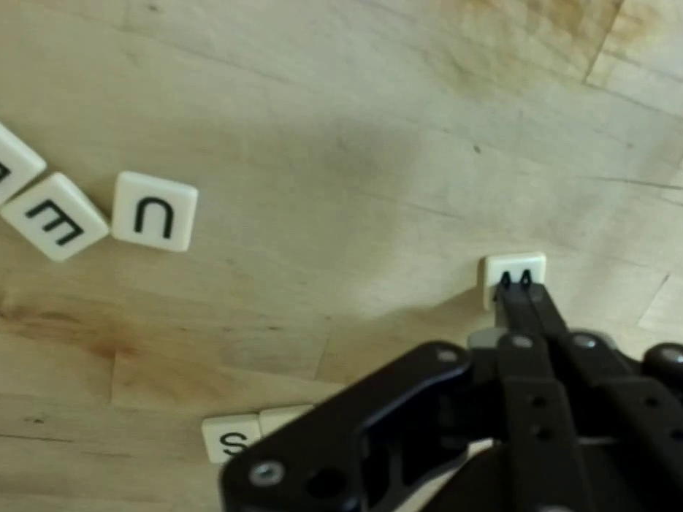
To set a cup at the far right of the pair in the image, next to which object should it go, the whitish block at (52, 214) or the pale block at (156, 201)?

the pale block

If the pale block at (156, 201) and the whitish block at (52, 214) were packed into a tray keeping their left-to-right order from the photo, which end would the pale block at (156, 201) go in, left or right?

right

